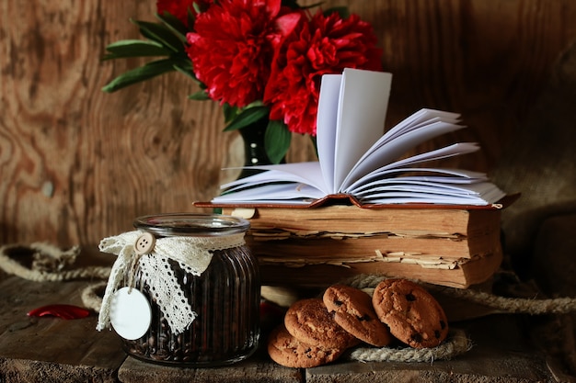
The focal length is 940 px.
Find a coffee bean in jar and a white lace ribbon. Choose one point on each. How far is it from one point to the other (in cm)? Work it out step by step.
Coffee bean in jar: pixel (187, 289), depth ≈ 73.5 cm
White lace ribbon: pixel (162, 271), depth ≈ 73.5 cm
Difference across the image ≈ 2.4 cm
Depth difference = 73.5 − 73.5 = 0.0 cm
Straight-line distance = √(difference across the image² + depth difference²) = √(2.4² + 0.0²) = 2.4 cm
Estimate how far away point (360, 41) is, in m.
0.915
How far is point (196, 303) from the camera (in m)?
0.734
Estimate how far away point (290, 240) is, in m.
0.848
